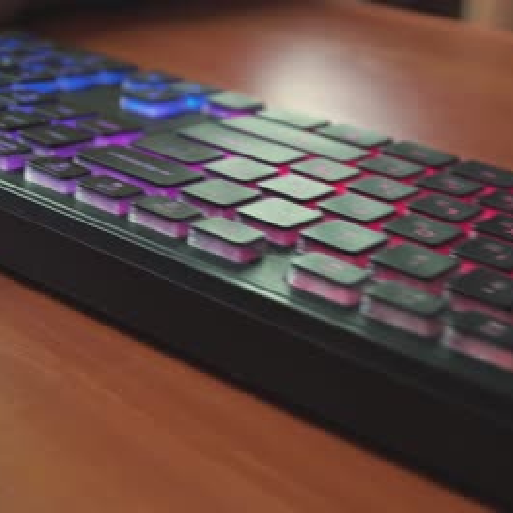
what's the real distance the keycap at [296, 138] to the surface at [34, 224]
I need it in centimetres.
8.0
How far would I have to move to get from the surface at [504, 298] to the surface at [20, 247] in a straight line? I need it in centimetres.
12.3
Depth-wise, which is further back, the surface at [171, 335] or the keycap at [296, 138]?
keycap at [296, 138]
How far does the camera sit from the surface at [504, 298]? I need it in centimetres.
28.3
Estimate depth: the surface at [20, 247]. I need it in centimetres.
33.0
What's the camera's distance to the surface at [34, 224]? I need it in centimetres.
32.4
